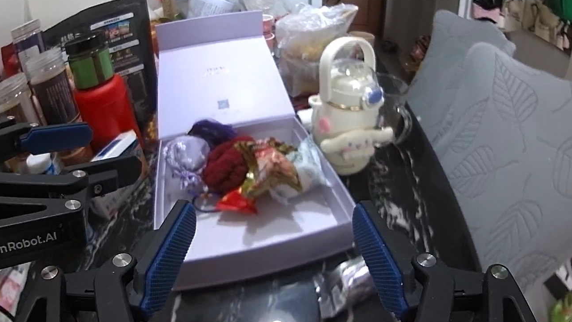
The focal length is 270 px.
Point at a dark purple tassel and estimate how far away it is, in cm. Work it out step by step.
Location: (209, 130)
Edges: (196, 122), (226, 140)
Size in pixels = √((226 - 196)² + (140 - 122)²) = 35 px
True size ≈ 5.4 cm
Distance from the camera = focal length · true size / size in pixels = 270 · 5.4 / 35 = 41.7 cm
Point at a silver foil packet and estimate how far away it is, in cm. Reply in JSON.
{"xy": [342, 287], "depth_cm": 22.1}
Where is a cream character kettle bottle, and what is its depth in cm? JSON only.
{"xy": [347, 102], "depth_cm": 33.5}
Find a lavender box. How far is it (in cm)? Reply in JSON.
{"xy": [217, 64], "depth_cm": 49.6}
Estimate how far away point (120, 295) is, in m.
0.06
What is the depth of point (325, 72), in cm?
32.8
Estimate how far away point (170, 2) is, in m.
0.67
